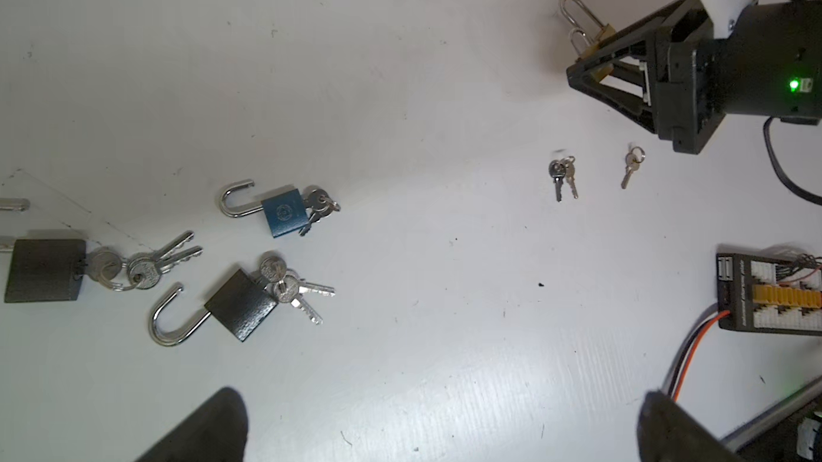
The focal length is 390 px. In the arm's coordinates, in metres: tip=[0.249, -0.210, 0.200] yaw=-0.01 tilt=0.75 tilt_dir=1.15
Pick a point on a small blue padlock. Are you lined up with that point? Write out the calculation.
Small blue padlock: pixel (285, 209)
Where the gripper would land, going straight down: (343, 328)
Offset right in the picture ≈ -0.042 m
Offset up in the picture ≈ 0.073 m
Picture right, in the arm's axes = (cos(yaw), sin(yaw)) = (cos(-0.01), sin(-0.01)) = (1.000, -0.010)
Picture up, in the arm's axes = (-sin(yaw), cos(yaw)) = (0.010, 1.000)
Move = offset right * picture right + offset up * picture up = -0.042 * (1.000, -0.010) + 0.073 * (0.010, 1.000) = (-0.041, 0.073) m
New position = tip + move = (0.249, -0.210) + (-0.041, 0.073) = (0.208, -0.137) m
Distance to move = sqrt((-0.041)^2 + 0.073^2) = 0.084 m
Lined up (within 0.02 m)? 0.084 >= 0.02, so no
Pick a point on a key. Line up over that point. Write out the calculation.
Key: pixel (556, 169)
Where the gripper would land, going straight down: (343, 328)
Offset right in the picture ≈ 0.174 m
Offset up in the picture ≈ 0.116 m
Picture right, in the arm's axes = (cos(yaw), sin(yaw)) = (cos(-0.01), sin(-0.01)) = (1.000, -0.010)
Picture up, in the arm's axes = (-sin(yaw), cos(yaw)) = (0.010, 1.000)
Move = offset right * picture right + offset up * picture up = 0.174 * (1.000, -0.010) + 0.116 * (0.010, 1.000) = (0.175, 0.114) m
New position = tip + move = (0.249, -0.210) + (0.175, 0.114) = (0.424, -0.096) m
Distance to move = sqrt(0.175^2 + 0.114^2) = 0.209 m
Lined up already (within 0.02 m)? 0.209 >= 0.02, so no
